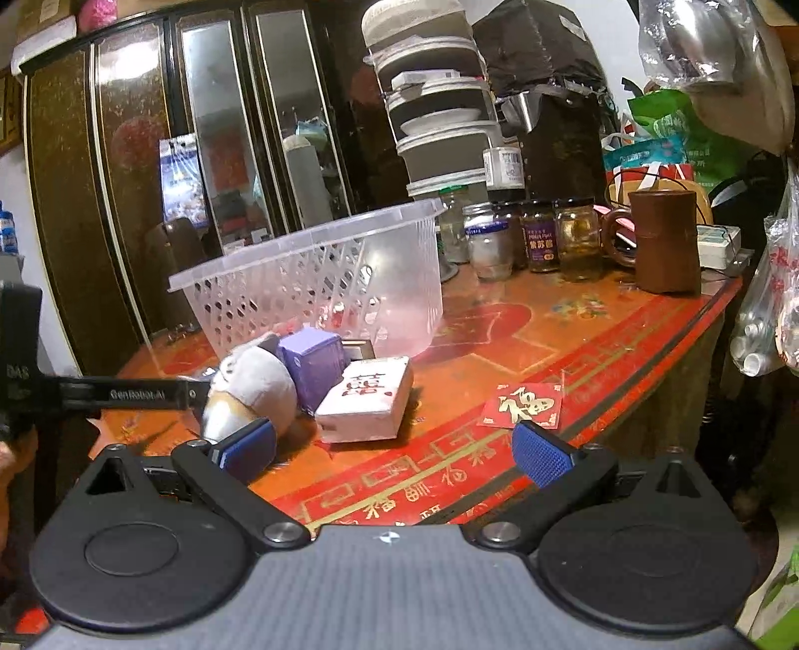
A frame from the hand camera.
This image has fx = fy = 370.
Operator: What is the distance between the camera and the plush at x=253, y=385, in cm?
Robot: I'd say 21.2 centimeters.
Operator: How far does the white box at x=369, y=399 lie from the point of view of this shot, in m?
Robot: Maybe 0.219 meters.
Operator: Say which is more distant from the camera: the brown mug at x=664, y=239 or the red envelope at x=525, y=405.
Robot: The brown mug is the more distant one.
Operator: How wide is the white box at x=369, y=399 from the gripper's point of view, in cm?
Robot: About 5.8 centimeters.
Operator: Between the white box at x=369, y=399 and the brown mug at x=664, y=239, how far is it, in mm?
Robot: Roughly 335 millimeters.
